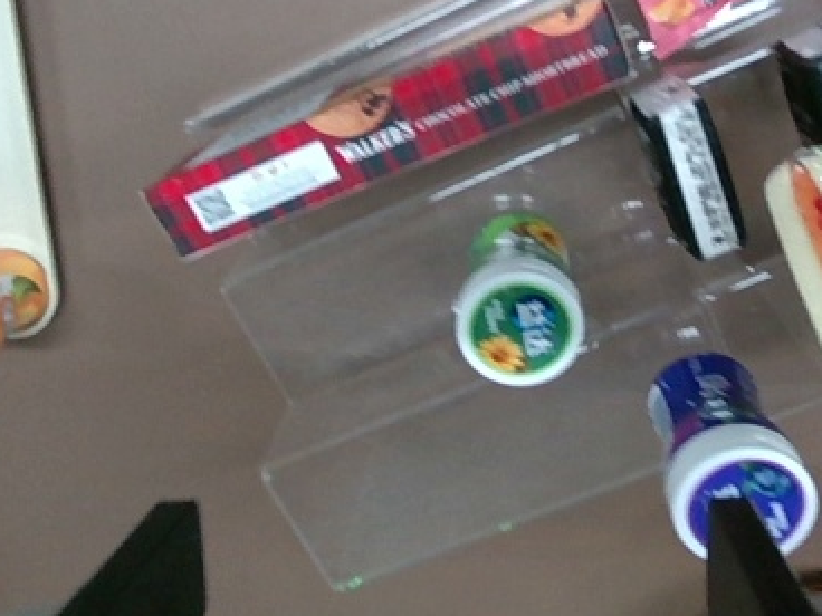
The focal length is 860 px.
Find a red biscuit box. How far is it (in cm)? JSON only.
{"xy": [387, 128], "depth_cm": 40.2}
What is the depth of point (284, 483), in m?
0.421
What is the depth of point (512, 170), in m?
0.520
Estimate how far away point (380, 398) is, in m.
0.536
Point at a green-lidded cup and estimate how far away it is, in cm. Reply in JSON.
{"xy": [523, 306], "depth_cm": 36.5}
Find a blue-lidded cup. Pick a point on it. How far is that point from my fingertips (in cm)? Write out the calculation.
Where the fingertips would meet: at (462, 506), depth: about 15.5 cm
Blue-lidded cup: at (736, 456), depth: about 31.7 cm
Forward = object depth - fingertip depth = 31.7 - 15.5 = 16.2 cm
Right of the fingertips: about 9.1 cm
Down from the fingertips: about 3.7 cm
Straight-line distance = sqrt(forward^2 + right^2 + down^2) = sqrt(16.2^2 + 9.1^2 + 3.7^2) = 18.9 cm
